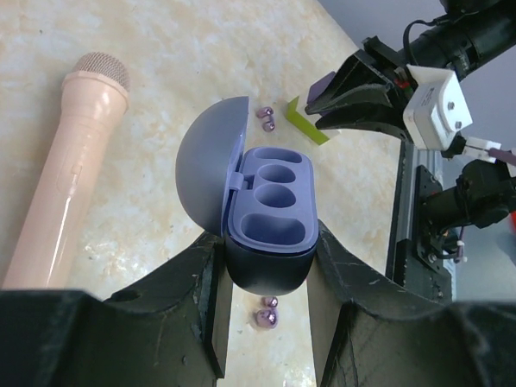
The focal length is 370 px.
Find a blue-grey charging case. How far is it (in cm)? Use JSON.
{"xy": [245, 192], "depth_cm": 11.8}
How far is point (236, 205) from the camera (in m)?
0.11
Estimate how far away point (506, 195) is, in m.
0.50
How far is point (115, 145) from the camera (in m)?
0.31
